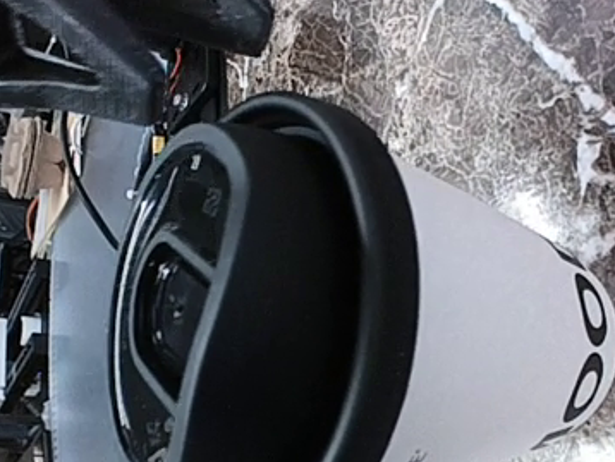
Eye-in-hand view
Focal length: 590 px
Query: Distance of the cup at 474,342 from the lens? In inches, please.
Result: about 3.7 in
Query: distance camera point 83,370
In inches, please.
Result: about 22.5 in
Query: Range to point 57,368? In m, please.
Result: about 0.674 m
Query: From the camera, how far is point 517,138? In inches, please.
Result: about 7.7 in
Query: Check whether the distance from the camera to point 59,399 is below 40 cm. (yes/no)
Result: no
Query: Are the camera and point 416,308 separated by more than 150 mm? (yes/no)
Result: no
